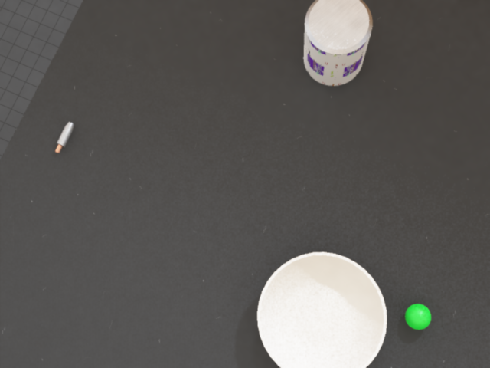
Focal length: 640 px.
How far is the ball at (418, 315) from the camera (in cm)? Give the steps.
Actual size ≈ 2.7 cm
Edges: (418, 304), (418, 329)
Size in pixels = 329 - 304 = 25 px
Depth = focal length × actual size / size in pixels = 640 × 2.7 / 25 = 69.1 cm
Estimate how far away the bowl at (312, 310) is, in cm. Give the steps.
Actual size ≈ 14.1 cm
Edges: (258, 310), (385, 310)
Size in pixels = 385 - 258 = 127 px
Depth = focal length × actual size / size in pixels = 640 × 14.1 / 127 = 71.1 cm
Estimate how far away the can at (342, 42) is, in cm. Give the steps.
Actual size ≈ 7.2 cm
Edges: (304, 42), (367, 42)
Size in pixels = 367 - 304 = 63 px
Depth = focal length × actual size / size in pixels = 640 × 7.2 / 63 = 73.1 cm
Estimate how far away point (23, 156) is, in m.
0.81
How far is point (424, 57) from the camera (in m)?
0.80
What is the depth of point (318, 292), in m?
0.75
